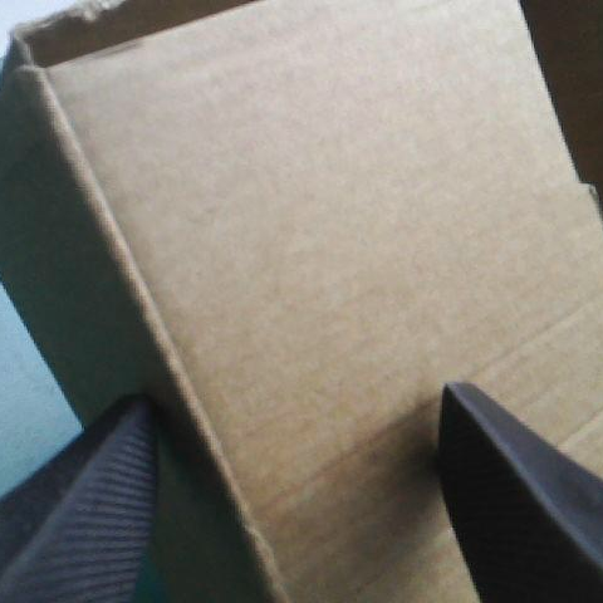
Question: Horizontal and vertical move so the jaws point at the box at (275, 216)? In centimeters, please.
Answer: Slide 0.4 centimeters to the left and 4.1 centimeters up.

Question: How far must the end effector move forward until its tips are level with the box at (275, 216)? In centimeters, please.
Answer: Close to 0.9 centimeters.

